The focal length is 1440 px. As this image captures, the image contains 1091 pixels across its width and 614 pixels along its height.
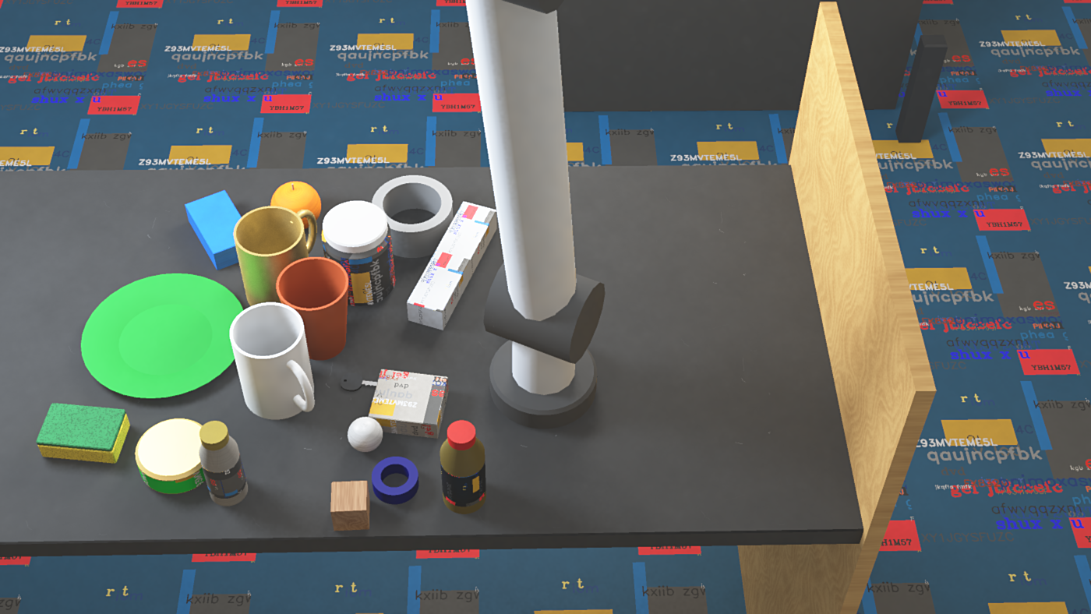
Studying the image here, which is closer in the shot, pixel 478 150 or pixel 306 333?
pixel 306 333

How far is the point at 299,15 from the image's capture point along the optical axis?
3.42 m

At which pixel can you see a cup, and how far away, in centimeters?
(317, 291), 174.7 centimeters

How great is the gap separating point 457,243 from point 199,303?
0.33 m

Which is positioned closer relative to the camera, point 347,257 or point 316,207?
point 347,257

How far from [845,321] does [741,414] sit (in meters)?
0.16

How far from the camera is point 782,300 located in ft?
5.98

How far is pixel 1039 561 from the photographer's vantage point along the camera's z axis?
2.47 metres

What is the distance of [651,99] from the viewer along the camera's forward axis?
3.18 m

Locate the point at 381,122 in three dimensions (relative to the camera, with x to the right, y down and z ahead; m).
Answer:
(-0.361, -0.406, 3.175)

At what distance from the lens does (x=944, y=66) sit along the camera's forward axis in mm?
3329

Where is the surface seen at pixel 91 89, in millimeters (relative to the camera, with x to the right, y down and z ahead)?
(-1017, -486, 3233)

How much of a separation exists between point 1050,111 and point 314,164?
64.50 inches

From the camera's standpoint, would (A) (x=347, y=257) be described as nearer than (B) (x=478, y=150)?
Yes

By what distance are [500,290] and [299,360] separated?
0.823ft

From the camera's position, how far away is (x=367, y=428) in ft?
5.36

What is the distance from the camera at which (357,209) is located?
1.76 m

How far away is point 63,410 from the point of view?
1657 mm
